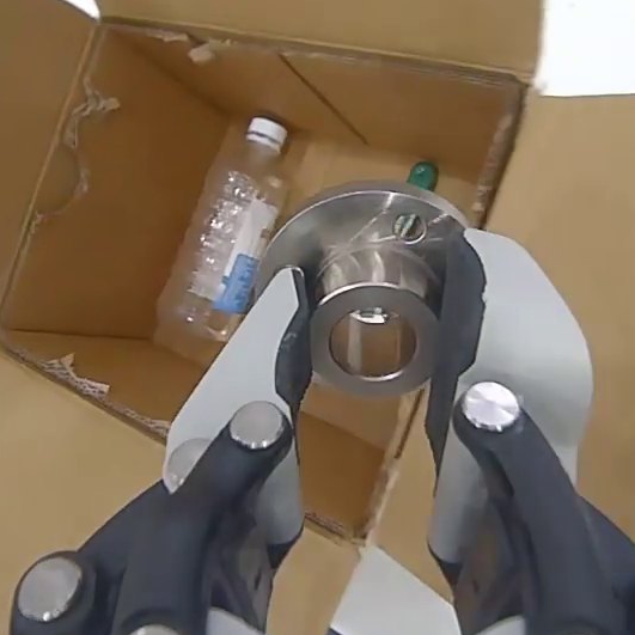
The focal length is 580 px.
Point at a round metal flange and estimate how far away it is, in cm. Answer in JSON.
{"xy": [371, 245], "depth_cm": 12.7}
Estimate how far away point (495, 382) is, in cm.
9.5
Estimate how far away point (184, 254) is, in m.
0.51
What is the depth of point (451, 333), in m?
0.11
